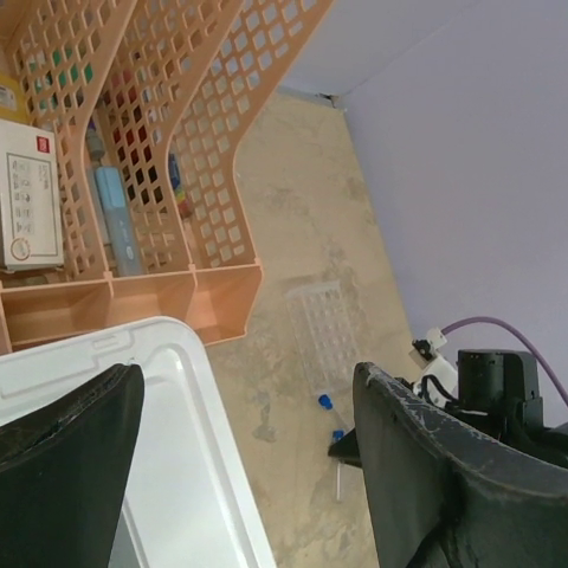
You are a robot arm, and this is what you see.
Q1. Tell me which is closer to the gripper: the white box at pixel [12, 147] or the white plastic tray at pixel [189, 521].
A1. the white plastic tray

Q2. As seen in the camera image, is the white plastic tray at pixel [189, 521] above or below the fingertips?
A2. below

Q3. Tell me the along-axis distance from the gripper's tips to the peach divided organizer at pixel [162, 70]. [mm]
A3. around 351 millimetres

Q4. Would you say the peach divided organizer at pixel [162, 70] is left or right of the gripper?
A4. left

